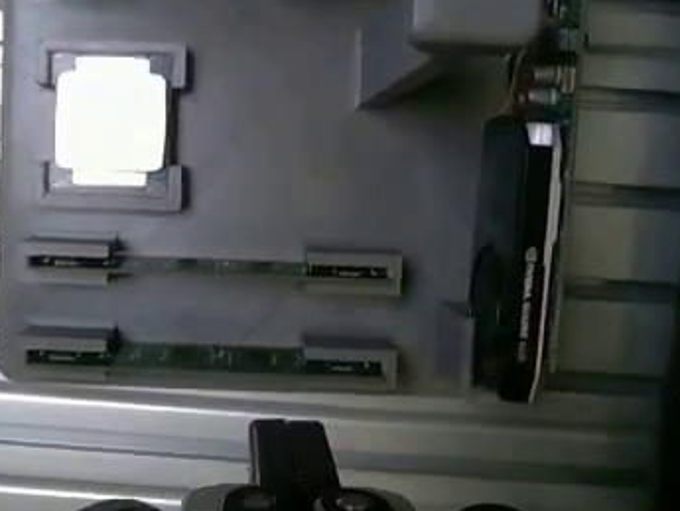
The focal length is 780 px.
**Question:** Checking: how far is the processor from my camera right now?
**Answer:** 287mm

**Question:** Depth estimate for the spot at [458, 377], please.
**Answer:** 297mm

